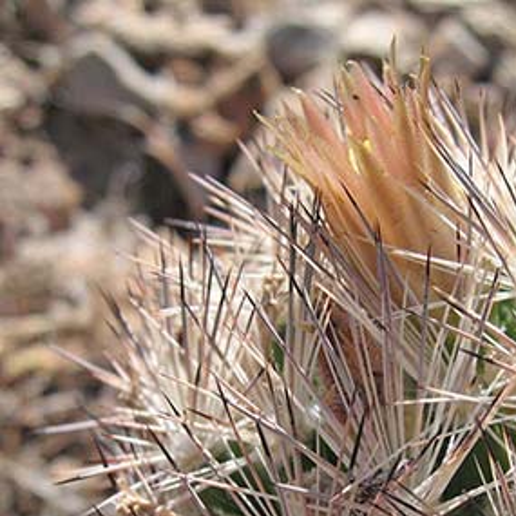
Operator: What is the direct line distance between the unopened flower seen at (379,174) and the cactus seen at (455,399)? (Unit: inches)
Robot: approximately 0.8 inches
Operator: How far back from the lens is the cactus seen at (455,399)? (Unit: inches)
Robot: approximately 6.1 inches
